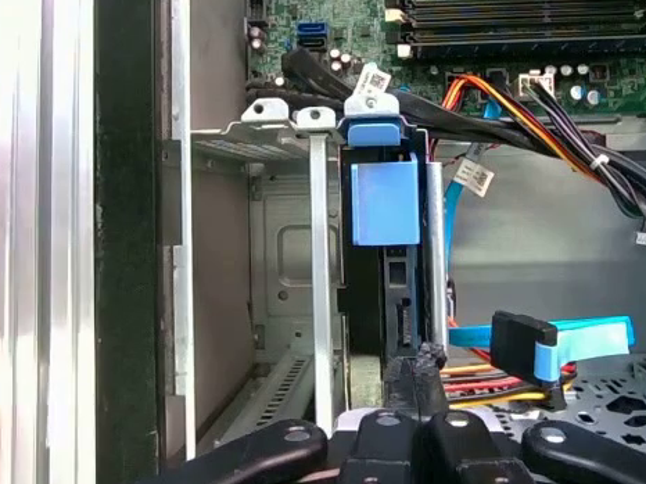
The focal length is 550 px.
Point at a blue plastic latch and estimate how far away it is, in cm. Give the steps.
Location: (383, 187)
Edge pixels: (383, 162), (386, 244)
Span in pixels = sqrt((386 - 383)^2 + (244 - 162)^2) = 82 px
True span: about 2.6 cm
Depth = focal length * true span / span in pixels = 550 * 2.6 / 82 = 17.4 cm
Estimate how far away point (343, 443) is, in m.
0.117
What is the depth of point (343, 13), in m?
0.321
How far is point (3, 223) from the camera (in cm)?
34.3
